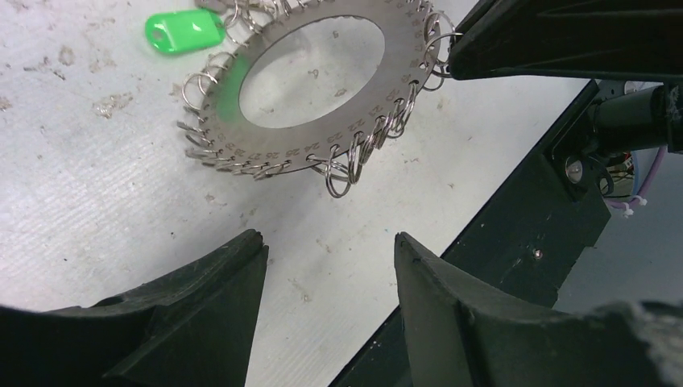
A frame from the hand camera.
tool tip to the green key at 184,31, distance please 0.158 m
